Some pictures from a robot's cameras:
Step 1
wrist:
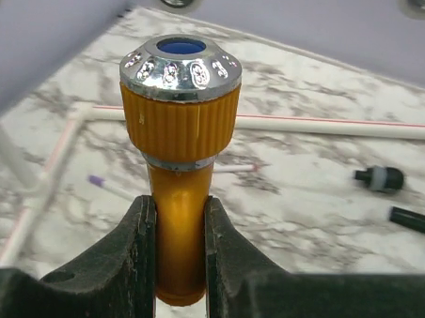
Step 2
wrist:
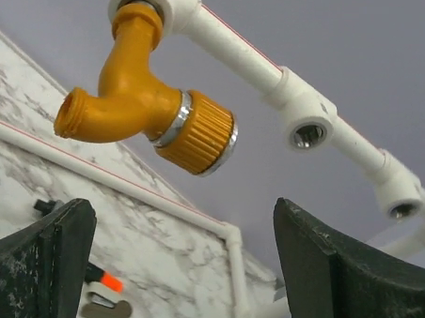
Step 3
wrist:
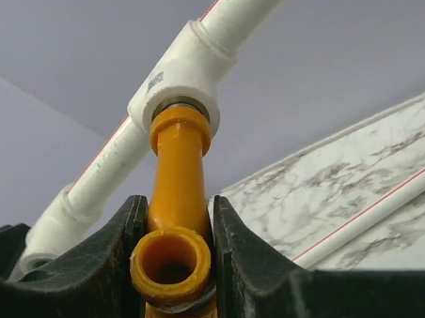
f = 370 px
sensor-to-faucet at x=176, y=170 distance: 13.5 cm
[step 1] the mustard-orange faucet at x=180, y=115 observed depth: 10.4 cm
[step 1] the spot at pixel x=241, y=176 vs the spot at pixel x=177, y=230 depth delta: 46.7 cm
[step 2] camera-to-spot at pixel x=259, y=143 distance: 67.2 cm
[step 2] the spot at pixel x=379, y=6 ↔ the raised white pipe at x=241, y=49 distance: 36.3 cm
